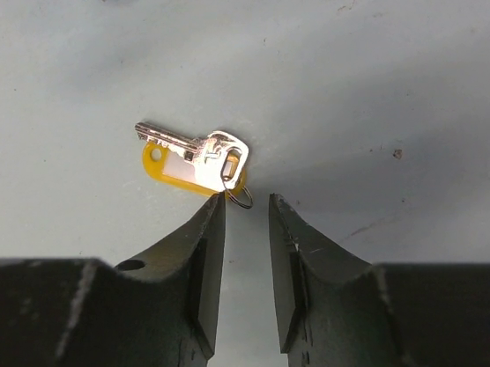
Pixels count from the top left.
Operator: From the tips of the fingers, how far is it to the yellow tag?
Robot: approximately 1.6 inches
